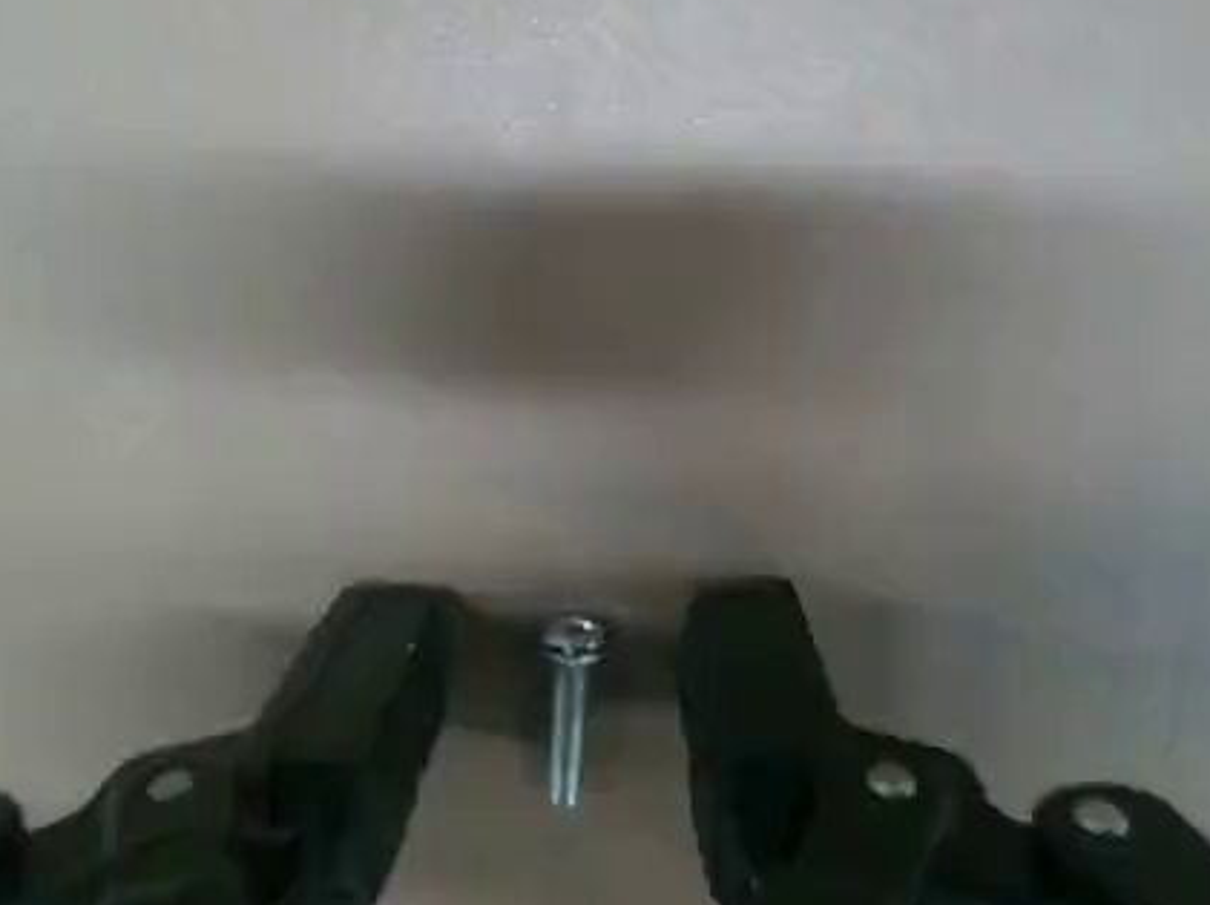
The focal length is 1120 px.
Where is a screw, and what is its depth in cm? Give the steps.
Pixel: (576, 642)
Edges: (574, 616), (574, 805)
Apparent span = 805 - 616 = 189 px
True span ≈ 2.8 cm
Depth = focal length · true span / apparent span = 1120 · 2.8 / 189 = 16.6 cm
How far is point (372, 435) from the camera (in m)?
0.159
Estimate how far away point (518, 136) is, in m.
0.153
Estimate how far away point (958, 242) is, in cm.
15.3
